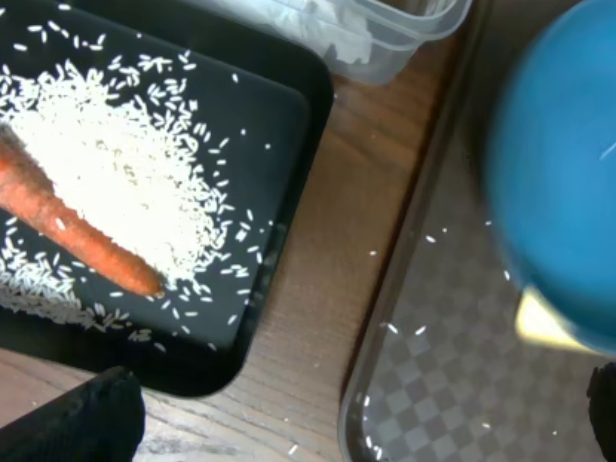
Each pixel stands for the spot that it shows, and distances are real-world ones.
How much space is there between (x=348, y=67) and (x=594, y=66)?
5.84 inches

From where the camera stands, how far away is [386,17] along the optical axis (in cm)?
19.9

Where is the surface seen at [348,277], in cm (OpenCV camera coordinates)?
(2.5, 2.7, 28.8)

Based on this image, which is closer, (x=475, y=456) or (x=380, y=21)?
(x=380, y=21)

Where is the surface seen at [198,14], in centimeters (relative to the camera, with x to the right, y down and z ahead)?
(-5.7, -11.4, 25.8)

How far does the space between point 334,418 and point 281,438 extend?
0.032 meters

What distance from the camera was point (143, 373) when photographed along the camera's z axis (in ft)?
0.867

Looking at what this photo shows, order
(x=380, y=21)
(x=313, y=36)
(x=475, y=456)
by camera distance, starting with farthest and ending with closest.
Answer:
(x=475, y=456) → (x=313, y=36) → (x=380, y=21)

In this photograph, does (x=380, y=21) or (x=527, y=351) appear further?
(x=527, y=351)

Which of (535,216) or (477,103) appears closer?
(535,216)

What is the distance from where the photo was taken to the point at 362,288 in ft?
0.944

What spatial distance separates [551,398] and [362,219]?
0.533ft

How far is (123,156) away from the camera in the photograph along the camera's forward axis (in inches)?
11.05

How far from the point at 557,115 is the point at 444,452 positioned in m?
0.212

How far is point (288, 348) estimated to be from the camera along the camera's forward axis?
0.932 ft

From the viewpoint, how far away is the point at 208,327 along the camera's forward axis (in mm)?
279

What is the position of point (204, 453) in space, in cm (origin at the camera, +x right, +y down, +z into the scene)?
(-5.7, 12.4, 27.9)

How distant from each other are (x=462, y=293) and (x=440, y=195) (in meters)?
0.061

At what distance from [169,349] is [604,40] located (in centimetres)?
30.7

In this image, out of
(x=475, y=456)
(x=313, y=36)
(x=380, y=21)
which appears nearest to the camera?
(x=380, y=21)

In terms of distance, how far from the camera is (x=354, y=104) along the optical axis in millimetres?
294

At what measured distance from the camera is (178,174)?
0.925ft

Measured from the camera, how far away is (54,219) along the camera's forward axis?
0.847ft
